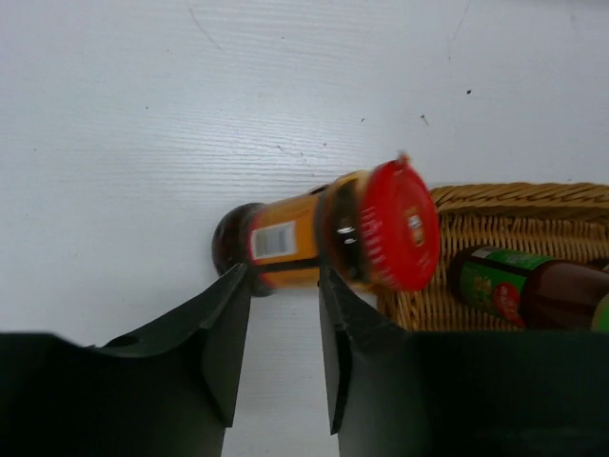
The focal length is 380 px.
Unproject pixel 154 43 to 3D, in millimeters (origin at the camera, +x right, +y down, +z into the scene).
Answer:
(-107, -141, 277)

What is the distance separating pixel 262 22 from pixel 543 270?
0.27m

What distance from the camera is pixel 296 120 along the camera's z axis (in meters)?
0.30

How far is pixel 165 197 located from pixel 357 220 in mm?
179

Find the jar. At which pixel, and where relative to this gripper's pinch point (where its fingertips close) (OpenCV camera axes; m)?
(314, 236), offset (0.013, -0.015, 0.015)

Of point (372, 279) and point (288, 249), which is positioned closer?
point (372, 279)

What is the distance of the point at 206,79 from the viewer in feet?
0.93

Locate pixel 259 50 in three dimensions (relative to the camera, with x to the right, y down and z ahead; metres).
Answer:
(-0.030, -0.141, 0.290)

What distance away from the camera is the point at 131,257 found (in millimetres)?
278

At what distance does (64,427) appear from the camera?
1.67 inches

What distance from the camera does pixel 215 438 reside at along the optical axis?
9.8 centimetres

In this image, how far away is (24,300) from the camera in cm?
26.7

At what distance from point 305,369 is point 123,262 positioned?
0.541 feet

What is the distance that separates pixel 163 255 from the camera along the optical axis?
282 mm

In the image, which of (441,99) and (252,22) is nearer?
(252,22)

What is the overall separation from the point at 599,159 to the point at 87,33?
44.7 centimetres

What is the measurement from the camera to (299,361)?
0.30 meters

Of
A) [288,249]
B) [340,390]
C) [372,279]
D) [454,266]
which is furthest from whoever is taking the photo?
[454,266]
